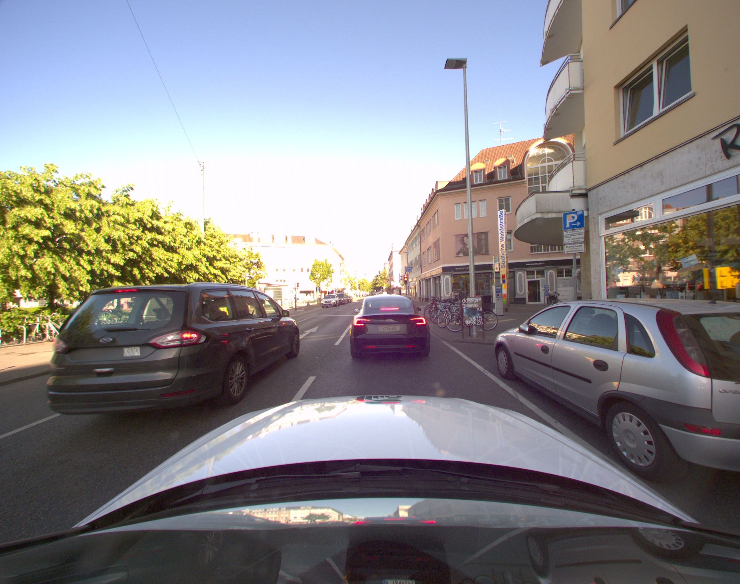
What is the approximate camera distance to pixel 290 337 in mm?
6390

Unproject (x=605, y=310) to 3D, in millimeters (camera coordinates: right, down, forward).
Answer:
(2336, 199, 2805)

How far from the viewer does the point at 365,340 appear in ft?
19.2

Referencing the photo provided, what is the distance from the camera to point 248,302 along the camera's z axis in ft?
18.4

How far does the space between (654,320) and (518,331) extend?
206cm

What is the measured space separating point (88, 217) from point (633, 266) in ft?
67.4

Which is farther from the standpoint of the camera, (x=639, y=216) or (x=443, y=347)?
(x=639, y=216)

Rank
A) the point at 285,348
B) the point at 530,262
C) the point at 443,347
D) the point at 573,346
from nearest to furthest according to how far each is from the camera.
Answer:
the point at 573,346, the point at 285,348, the point at 443,347, the point at 530,262

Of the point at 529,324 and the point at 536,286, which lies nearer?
the point at 529,324

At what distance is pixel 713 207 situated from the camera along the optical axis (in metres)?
5.42

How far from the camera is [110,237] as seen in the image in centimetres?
1262

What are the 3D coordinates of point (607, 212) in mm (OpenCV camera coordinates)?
(6646, -2205, 7917)

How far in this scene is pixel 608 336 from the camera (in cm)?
264

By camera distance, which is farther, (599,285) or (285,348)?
(599,285)

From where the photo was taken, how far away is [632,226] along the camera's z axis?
7.12 m

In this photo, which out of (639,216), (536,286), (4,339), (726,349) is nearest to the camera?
(726,349)

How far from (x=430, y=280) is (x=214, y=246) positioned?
22269mm

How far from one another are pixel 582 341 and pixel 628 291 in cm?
749

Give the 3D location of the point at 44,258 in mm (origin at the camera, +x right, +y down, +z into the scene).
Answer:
(-12346, -1191, 10344)

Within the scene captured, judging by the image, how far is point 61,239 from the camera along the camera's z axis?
11.0 meters

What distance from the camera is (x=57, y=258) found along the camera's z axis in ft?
35.0

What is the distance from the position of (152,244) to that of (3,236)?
18.2ft

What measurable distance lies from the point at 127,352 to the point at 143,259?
15062 mm
